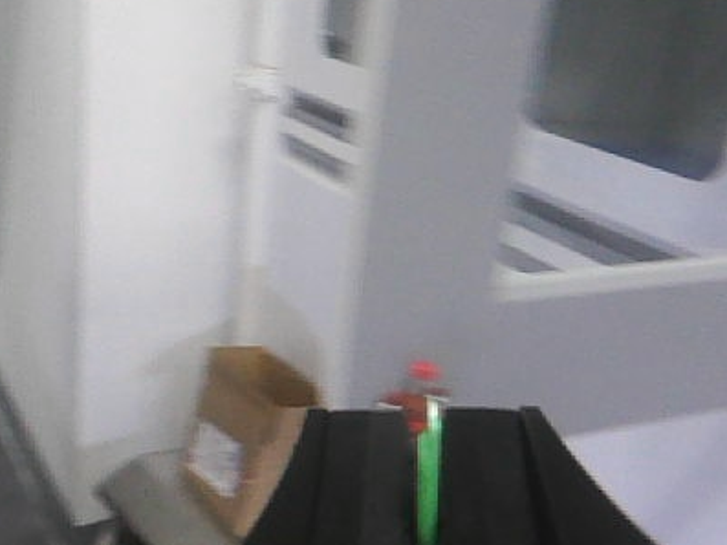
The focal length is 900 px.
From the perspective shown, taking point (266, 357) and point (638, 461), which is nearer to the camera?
point (638, 461)

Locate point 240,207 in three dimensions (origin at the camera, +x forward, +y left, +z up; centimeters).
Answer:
(155.8, 20.9, 11.1)

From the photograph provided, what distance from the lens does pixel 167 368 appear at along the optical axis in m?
1.607

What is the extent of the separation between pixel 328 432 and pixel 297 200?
4.203 ft

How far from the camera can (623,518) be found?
3.54 inches

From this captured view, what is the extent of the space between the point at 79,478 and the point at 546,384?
1288 millimetres

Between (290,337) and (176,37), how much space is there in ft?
1.645

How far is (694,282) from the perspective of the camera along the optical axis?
1.757 feet

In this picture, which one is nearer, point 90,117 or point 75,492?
point 90,117

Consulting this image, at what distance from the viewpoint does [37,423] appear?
5.570 ft

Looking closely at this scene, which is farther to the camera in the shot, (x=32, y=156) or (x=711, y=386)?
(x=32, y=156)

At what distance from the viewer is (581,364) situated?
510mm

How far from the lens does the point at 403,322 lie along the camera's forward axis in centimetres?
44.2

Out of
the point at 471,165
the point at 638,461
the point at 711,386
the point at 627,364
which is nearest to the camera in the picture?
the point at 471,165

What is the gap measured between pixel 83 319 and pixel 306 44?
0.588m

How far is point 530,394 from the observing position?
496 millimetres

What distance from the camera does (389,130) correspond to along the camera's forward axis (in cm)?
40.3

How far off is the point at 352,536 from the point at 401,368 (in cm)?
35.8

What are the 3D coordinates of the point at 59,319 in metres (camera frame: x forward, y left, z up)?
(1.566, 0.508, -0.078)

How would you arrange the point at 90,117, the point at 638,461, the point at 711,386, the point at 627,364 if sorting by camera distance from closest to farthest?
the point at 627,364
the point at 711,386
the point at 638,461
the point at 90,117

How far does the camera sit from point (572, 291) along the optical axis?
0.494 m

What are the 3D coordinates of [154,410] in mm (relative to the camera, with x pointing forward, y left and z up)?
(1625, 363, -242)

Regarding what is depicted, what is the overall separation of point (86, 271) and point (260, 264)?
10.93 inches
